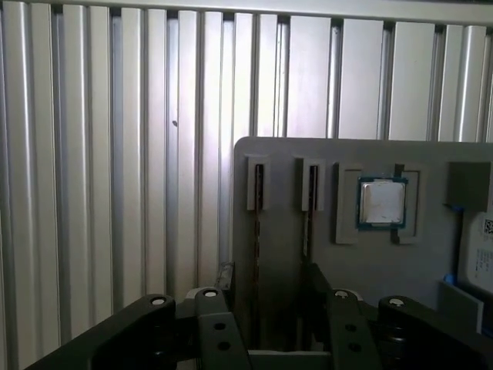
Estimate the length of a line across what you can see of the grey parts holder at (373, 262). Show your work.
Physical span ~ 17.1 cm
Edges: (233, 242), (455, 248)
Span in pixels = sqrt((455 - 233)**2 + (248 - 242)**2) = 222 px
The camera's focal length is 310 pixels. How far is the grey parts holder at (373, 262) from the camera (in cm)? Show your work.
Distance from the camera = focal length * physical span / span in pixels = 310 * 17.1 / 222 = 23.9 cm
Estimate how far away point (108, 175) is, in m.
0.22
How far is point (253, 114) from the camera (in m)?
0.22
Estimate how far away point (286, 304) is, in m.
0.23
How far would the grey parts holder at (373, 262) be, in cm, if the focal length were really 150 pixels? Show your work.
Distance from the camera = focal length * physical span / span in pixels = 150 * 17.1 / 222 = 11.6 cm
